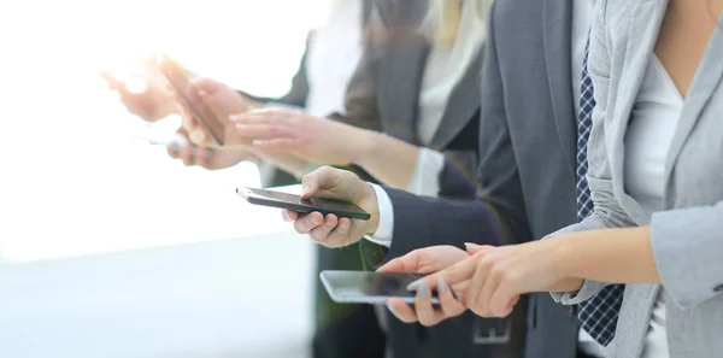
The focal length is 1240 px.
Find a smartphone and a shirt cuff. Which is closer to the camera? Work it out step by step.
Smartphone: pixel (303, 203), depth ~ 123.6 cm
Shirt cuff: pixel (383, 218), depth ~ 137.9 cm
Comparison: 123.6 < 137.9
Closer to the camera: smartphone
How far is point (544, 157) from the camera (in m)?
1.37
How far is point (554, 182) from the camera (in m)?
1.37
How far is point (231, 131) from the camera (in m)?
1.65
